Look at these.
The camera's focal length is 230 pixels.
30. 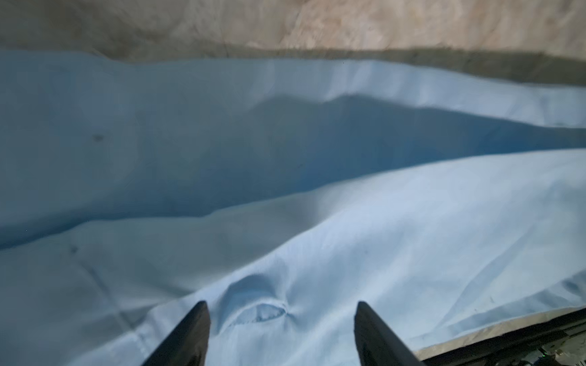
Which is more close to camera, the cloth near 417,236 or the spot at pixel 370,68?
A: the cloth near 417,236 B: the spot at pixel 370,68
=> B
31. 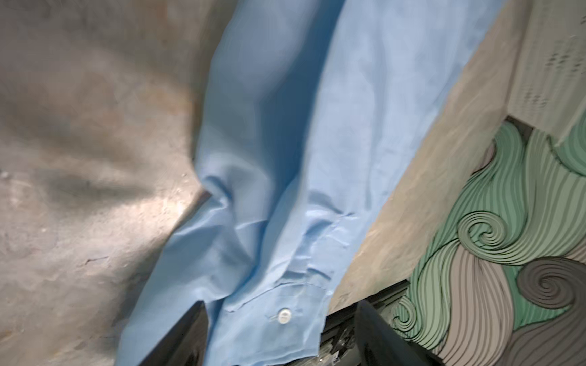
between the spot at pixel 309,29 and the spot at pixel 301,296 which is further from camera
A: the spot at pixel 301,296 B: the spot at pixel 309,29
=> A
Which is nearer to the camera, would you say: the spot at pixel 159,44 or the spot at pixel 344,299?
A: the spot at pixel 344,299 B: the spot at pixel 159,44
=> B
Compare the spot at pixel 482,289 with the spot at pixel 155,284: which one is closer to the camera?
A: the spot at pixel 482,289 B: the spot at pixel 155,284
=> B
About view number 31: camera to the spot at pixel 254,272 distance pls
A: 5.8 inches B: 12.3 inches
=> A
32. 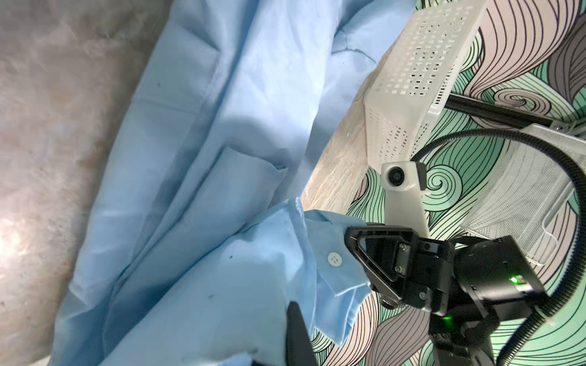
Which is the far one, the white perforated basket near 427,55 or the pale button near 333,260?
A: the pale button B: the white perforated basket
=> B
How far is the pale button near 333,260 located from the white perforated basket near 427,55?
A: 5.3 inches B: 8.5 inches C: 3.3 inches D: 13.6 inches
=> D
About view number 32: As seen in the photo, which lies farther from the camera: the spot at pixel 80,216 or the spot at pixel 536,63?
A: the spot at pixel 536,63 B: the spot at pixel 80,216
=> A
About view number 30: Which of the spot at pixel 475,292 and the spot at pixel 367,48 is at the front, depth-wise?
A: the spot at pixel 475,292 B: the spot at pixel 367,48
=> B
